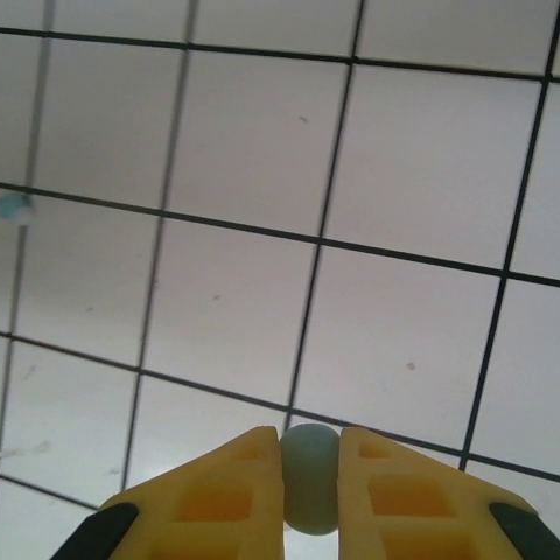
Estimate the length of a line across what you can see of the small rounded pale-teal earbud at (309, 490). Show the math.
Real size ≈ 1.9 cm
Edges: (309, 424), (309, 533)
Apparent size = 533 - 424 = 109 px
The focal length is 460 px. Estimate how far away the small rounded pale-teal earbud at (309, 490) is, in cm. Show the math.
Depth = focal length × real size / apparent size = 460 × 1.9 / 109 = 8.0 cm
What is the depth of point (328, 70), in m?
0.254
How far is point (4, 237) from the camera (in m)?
0.309
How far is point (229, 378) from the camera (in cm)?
27.8
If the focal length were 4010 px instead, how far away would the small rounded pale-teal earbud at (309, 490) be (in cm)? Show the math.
Depth = focal length × real size / apparent size = 4010 × 1.9 / 109 = 69.9 cm
